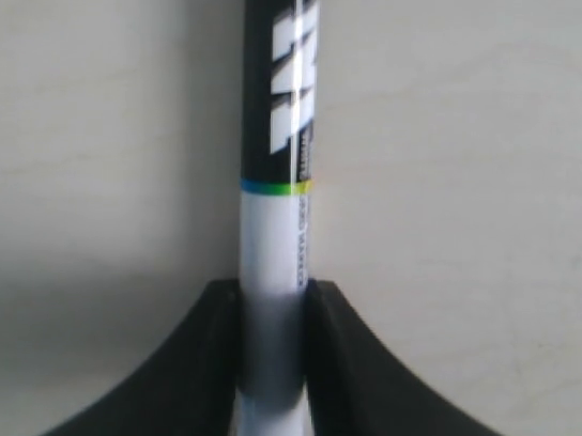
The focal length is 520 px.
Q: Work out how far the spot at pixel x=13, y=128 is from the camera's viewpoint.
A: 11.4 cm
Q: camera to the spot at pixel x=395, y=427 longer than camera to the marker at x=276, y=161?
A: no
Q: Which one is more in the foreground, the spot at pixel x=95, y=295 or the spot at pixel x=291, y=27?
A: the spot at pixel x=291, y=27
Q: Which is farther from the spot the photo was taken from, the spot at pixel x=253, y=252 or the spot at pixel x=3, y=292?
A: the spot at pixel x=3, y=292
